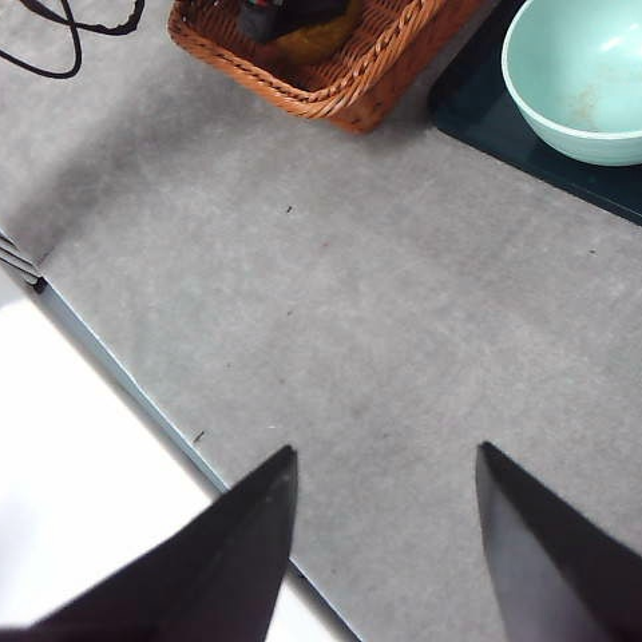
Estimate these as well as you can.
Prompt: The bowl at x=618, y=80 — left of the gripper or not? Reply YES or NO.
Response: NO

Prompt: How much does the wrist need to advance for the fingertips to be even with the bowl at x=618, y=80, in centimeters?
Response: About 27.4 cm, forward only.

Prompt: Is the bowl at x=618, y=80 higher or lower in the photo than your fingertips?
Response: The bowl at x=618, y=80 is higher in the photo.

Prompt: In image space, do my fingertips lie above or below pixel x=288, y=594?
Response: The fingertips appear above pixel x=288, y=594 in the photo.

